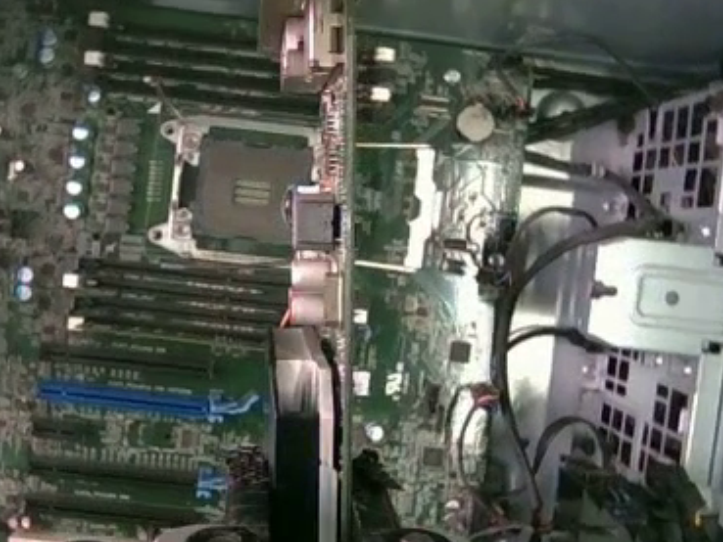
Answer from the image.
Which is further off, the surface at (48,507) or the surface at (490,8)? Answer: the surface at (48,507)
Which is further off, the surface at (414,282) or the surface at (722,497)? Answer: the surface at (414,282)
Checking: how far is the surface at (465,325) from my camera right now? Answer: 426 mm
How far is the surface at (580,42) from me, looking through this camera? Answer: 385 mm
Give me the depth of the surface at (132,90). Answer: 392 mm
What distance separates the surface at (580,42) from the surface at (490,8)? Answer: 69 mm
